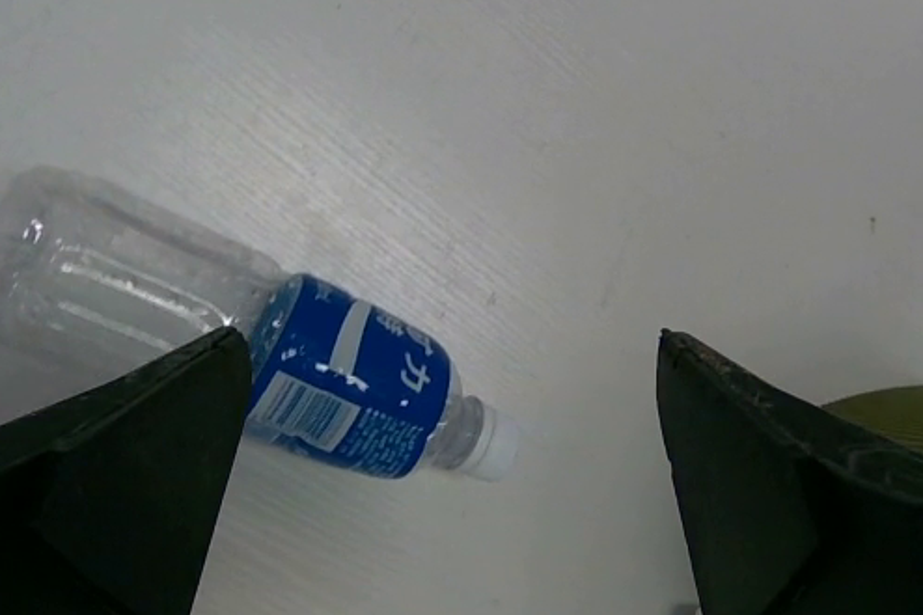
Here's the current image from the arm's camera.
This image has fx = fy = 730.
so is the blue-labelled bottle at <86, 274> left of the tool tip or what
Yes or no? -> Yes.
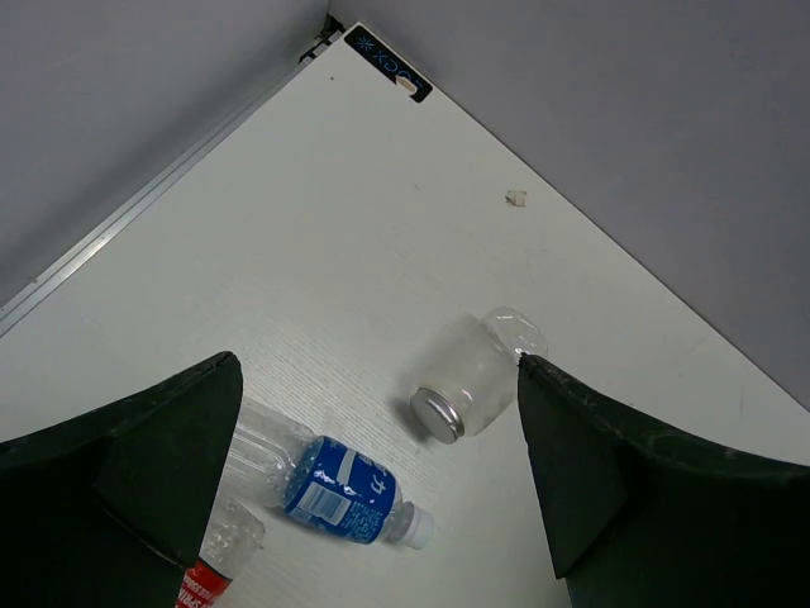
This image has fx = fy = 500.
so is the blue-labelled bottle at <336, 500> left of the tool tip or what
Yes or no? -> Yes.
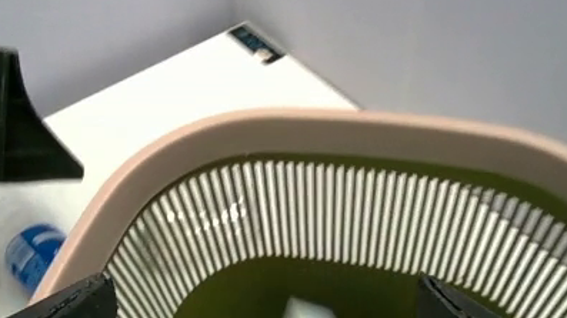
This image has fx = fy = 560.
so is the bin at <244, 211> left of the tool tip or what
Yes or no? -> Yes.
